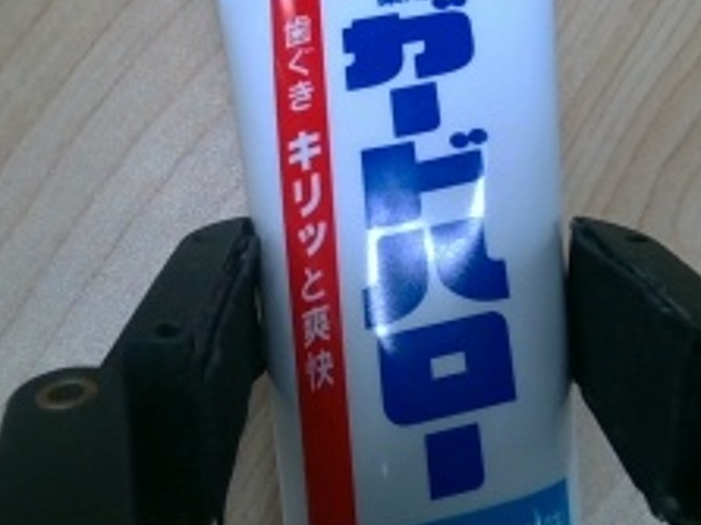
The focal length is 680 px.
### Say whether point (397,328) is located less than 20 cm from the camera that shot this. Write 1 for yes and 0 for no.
1

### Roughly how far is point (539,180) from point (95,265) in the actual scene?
7.5 cm

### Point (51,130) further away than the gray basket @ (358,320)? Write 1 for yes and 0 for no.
not in view

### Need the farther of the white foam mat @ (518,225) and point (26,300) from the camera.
no white foam mat visible

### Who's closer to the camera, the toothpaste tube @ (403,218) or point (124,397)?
point (124,397)

